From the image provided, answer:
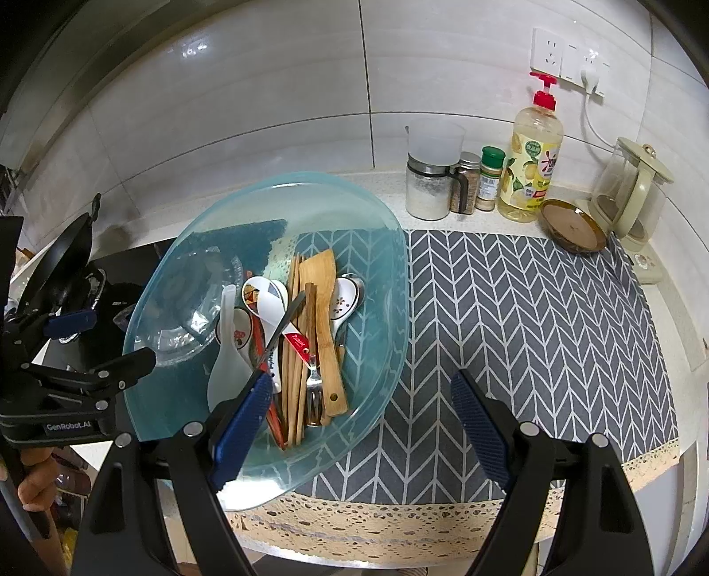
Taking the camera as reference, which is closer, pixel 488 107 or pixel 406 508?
pixel 406 508

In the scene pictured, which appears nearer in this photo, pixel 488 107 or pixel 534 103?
pixel 534 103

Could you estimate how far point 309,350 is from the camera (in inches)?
10.58

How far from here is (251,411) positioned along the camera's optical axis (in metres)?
0.084

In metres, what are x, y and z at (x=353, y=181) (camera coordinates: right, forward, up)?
(-0.015, 0.461, 0.218)

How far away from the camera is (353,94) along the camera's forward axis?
1.099ft

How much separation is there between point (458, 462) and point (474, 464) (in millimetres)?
17

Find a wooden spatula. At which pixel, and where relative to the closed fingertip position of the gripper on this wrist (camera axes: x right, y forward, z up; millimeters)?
[325, 328], offset (-38, 149, 9)

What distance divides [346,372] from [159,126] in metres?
0.565

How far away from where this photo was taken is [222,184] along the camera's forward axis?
46.3 cm

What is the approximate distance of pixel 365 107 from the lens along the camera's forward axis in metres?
0.355

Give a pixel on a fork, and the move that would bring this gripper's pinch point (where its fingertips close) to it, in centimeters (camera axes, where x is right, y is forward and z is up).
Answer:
[314, 389], offset (-4.7, 12.4, -4.9)

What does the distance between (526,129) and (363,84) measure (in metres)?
0.256

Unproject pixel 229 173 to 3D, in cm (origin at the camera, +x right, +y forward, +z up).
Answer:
(-25.9, 44.5, 25.1)

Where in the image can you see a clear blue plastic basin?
(377,283)

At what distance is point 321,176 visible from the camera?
0.309m

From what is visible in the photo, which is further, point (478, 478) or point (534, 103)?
point (534, 103)

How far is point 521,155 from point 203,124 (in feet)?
1.778

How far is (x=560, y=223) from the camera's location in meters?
0.381

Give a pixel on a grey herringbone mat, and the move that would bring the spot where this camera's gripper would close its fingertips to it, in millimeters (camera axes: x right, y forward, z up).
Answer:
(531,332), offset (207, 154, -1)

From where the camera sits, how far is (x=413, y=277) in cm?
34.7

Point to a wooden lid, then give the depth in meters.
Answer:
(572,226), 0.381 meters

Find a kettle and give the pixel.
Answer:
(633,194)
